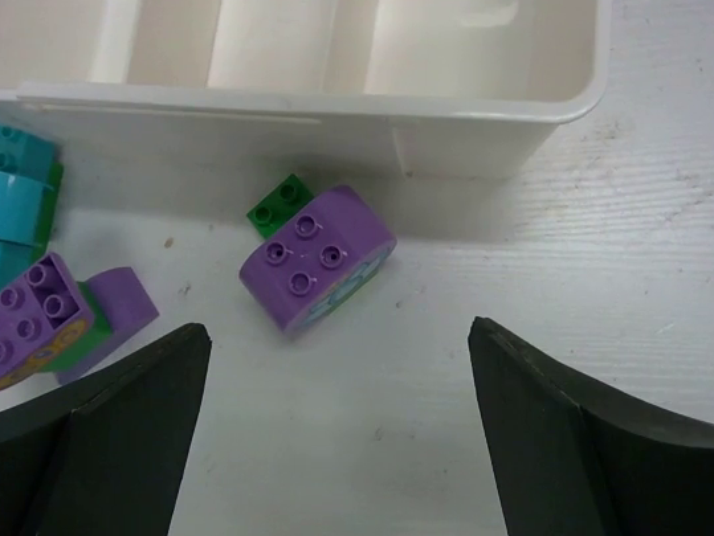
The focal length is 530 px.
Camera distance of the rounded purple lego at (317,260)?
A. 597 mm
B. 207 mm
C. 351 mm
B.
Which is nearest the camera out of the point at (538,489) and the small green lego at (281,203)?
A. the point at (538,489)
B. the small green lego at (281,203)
A.
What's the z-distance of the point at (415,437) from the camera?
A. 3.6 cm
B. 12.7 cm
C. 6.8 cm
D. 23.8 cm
D.
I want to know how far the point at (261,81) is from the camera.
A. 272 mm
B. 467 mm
A.
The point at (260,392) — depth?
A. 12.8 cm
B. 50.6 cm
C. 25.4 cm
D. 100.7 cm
C.
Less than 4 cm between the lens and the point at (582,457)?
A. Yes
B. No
B.
